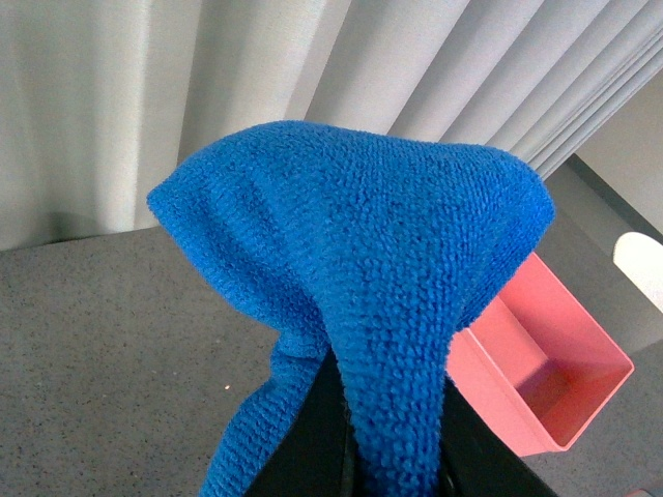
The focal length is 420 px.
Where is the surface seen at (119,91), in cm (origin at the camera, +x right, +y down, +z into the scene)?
(-19.8, -15.3, 38.4)

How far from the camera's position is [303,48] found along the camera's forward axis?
0.417 meters

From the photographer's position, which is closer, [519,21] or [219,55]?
[219,55]

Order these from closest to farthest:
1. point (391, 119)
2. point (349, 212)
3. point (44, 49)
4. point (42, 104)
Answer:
point (349, 212) < point (44, 49) < point (42, 104) < point (391, 119)

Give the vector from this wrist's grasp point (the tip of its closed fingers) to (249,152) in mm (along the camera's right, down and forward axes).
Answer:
(-30, -47, 4)

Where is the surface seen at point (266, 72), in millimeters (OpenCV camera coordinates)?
(-69, -195, 443)

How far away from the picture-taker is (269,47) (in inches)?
16.57

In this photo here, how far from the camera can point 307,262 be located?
0.089 metres

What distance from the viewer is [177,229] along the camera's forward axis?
0.108 metres

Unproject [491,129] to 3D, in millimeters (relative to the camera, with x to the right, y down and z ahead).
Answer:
(302, -235, 775)

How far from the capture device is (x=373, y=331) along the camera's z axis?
0.234ft

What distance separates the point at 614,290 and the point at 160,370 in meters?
0.974

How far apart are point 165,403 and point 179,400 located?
0.014m

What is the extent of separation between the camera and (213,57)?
434mm

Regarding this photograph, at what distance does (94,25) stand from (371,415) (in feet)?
1.336

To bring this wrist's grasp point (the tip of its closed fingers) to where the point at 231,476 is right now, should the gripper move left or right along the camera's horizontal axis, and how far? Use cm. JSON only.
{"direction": "left", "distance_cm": 3.2}

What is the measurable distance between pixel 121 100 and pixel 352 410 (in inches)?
16.44

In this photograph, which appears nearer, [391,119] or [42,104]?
[42,104]

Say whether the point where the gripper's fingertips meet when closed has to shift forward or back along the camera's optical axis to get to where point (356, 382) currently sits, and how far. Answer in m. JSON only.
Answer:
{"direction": "back", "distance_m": 0.032}

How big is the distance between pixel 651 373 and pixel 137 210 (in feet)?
3.081

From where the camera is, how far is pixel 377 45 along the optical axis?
498mm

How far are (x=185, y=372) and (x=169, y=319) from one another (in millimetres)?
69

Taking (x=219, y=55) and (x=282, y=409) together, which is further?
(x=219, y=55)

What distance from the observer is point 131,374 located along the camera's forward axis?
428 mm

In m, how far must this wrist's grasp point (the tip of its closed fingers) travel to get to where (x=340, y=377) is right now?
0.028

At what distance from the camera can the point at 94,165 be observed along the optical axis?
1.537ft

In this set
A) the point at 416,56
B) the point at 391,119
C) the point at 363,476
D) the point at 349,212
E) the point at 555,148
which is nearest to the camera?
the point at 363,476
